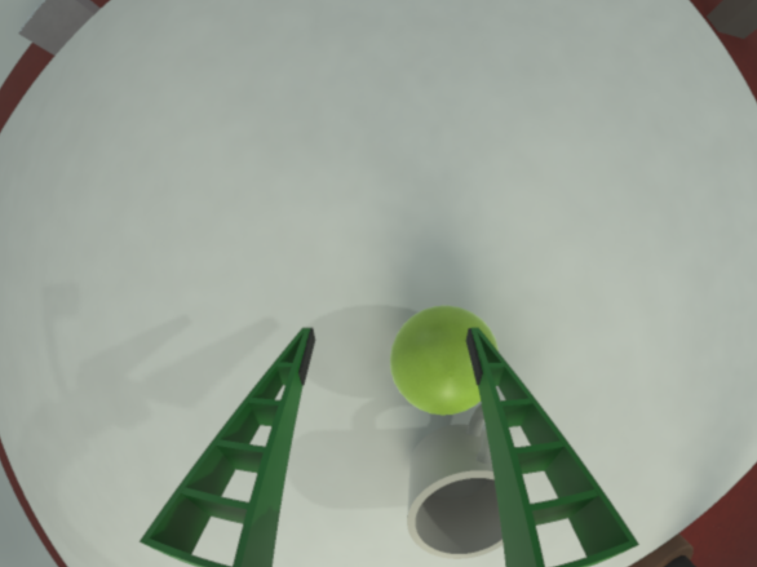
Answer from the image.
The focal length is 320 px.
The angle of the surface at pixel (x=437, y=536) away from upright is 0°.
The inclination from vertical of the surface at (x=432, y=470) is 0°.
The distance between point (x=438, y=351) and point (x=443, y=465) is 2.8 in.
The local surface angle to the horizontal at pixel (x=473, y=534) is 90°.
